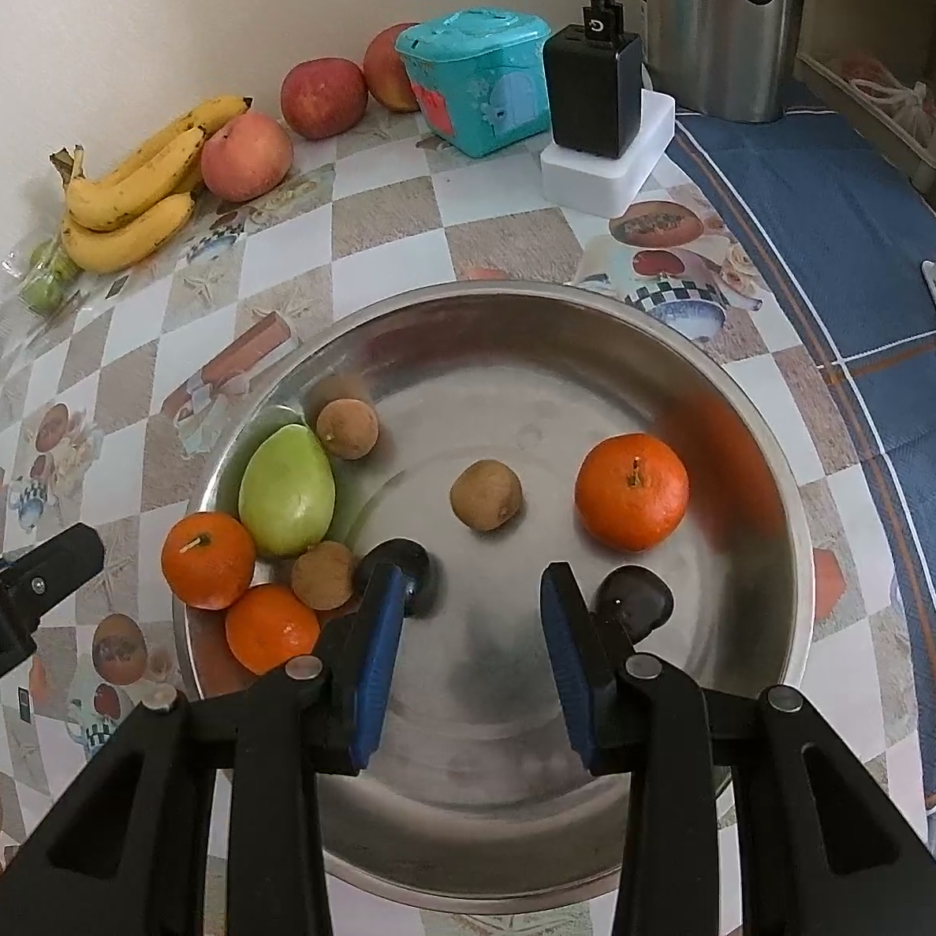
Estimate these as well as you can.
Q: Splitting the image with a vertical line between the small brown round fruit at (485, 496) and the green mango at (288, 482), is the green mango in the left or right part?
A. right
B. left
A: B.
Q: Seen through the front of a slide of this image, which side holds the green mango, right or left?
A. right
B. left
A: B.
